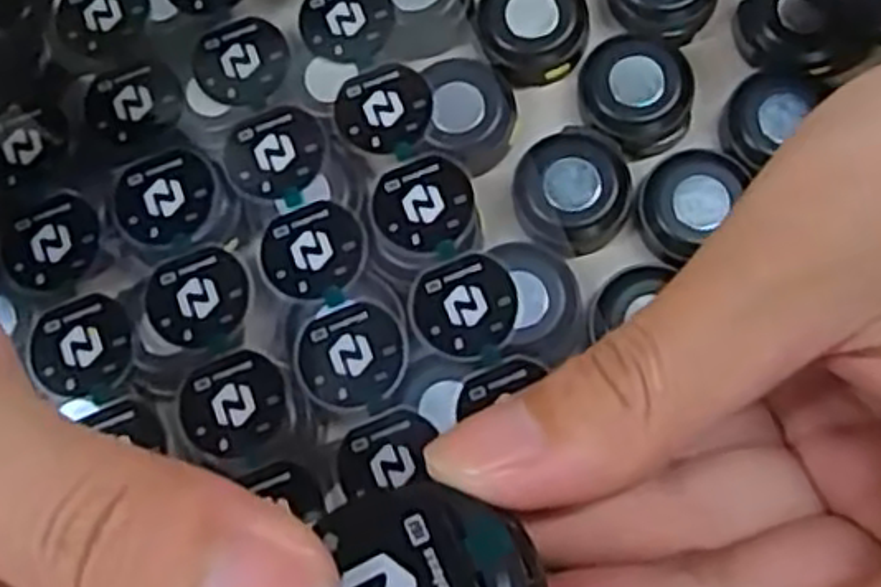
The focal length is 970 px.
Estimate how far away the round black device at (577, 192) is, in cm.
24.3
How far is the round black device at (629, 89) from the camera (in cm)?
24.8
